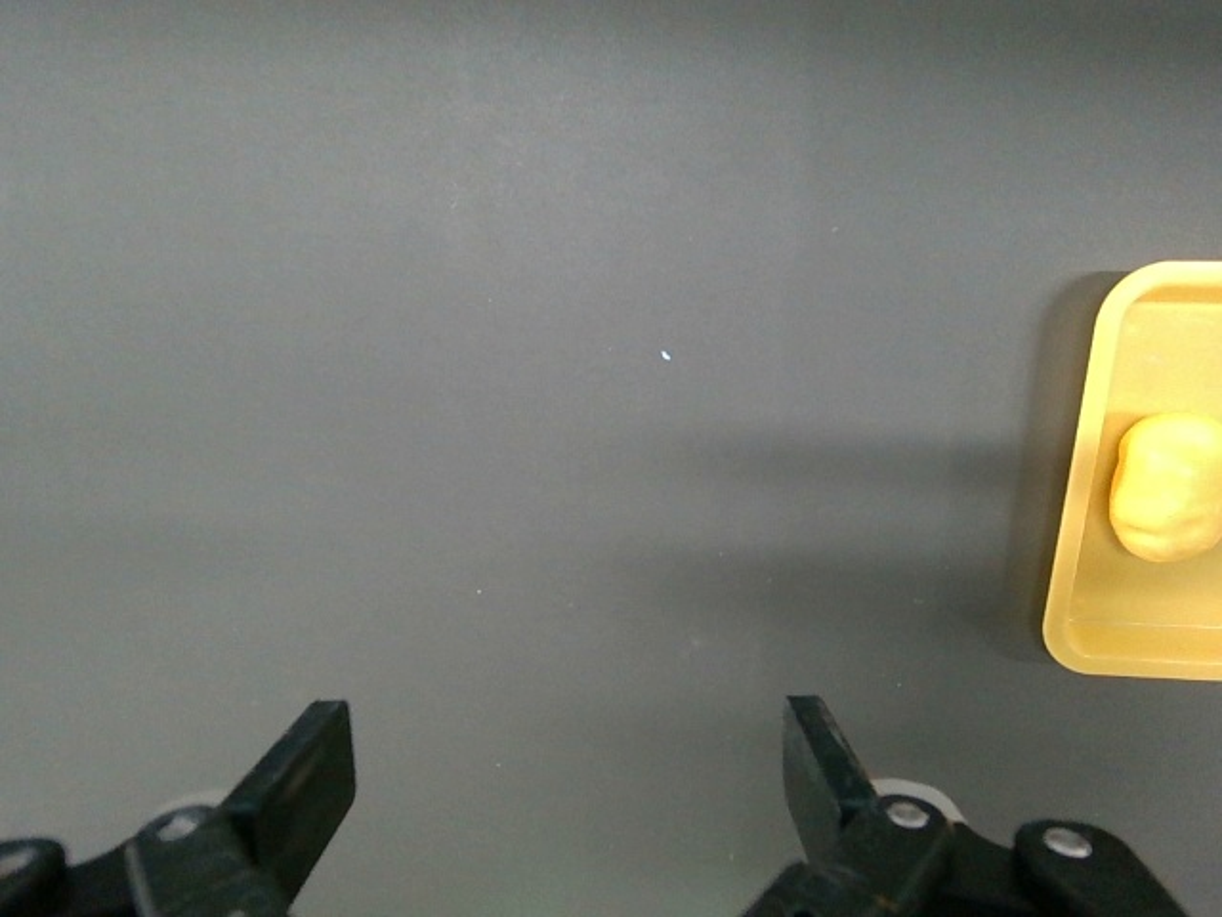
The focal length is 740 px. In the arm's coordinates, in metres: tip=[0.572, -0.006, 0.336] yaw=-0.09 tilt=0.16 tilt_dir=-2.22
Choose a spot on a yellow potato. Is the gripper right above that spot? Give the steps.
Yellow potato: at (1165, 507)
Spot straight below the gripper: (644, 447)
Gap right in the picture ≈ 0.309 m
Gap up in the picture ≈ -0.026 m
Picture right, in the arm's axes = (cos(yaw), sin(yaw)) = (cos(-0.09), sin(-0.09)) = (0.996, -0.090)
Picture up, in the arm's axes = (-sin(yaw), cos(yaw)) = (0.090, 0.996)
Move = gap right * picture right + gap up * picture up = 0.309 * (0.996, -0.090) + (-0.026) * (0.090, 0.996) = (0.305, -0.054) m
Target = tip + move = (0.572, -0.006) + (0.305, -0.054) = (0.877, -0.060) m
Distance to move = sqrt(0.305^2 + (-0.054)^2) = 0.310 m
Lined up (within 0.02 m)? 0.310 >= 0.02, so no
